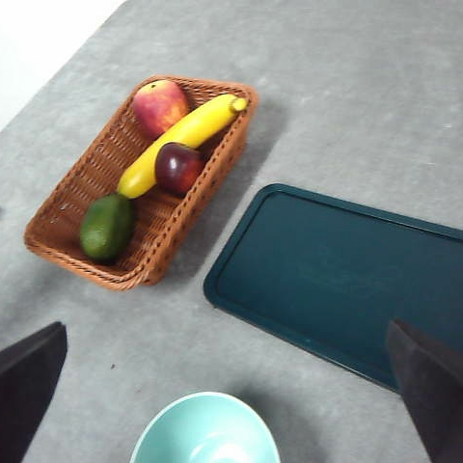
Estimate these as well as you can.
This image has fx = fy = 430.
Prompt: Please report the distance between the fingertips and the bowl near [204, 430]. I need it in centimetres. Roughly is fine.
Response: 29

Prompt: Give the distance from the end effector fingertips to the tray near [365, 281]. I need it in centimetres. Roughly is fine.
Response: 32

